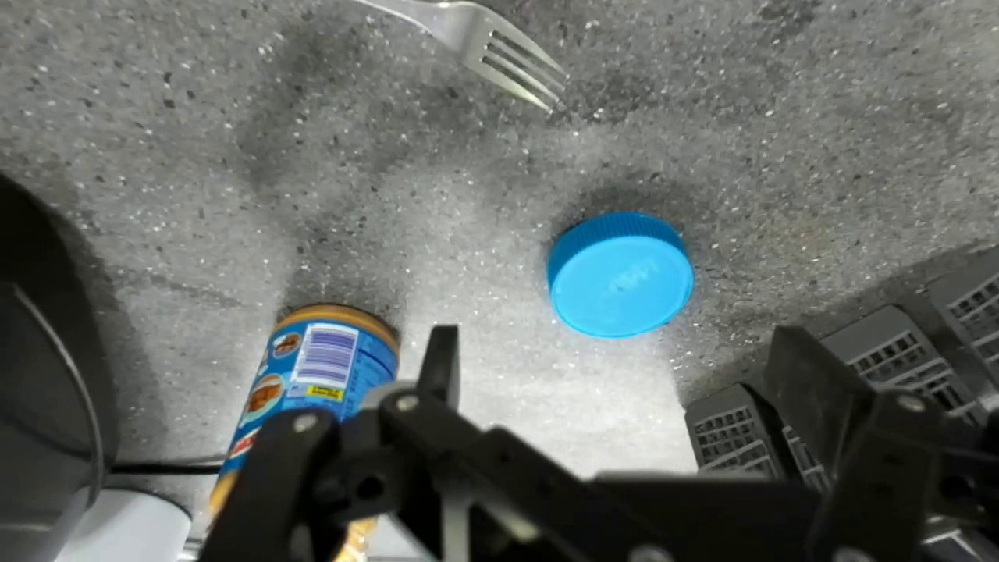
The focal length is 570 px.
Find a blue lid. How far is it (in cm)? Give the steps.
Position in the image: (619, 264)
Endpoints: (550, 292), (687, 258)
Size in pixels = √((687 − 550)² + (292 − 258)²) = 141 px
True size ≈ 6.7 cm
Distance = focal length × true size ÷ size in pixels = 570 × 6.7 ÷ 141 = 27.1 cm
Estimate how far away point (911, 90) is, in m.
0.24
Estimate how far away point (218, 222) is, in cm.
27.2
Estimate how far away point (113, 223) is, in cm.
27.2
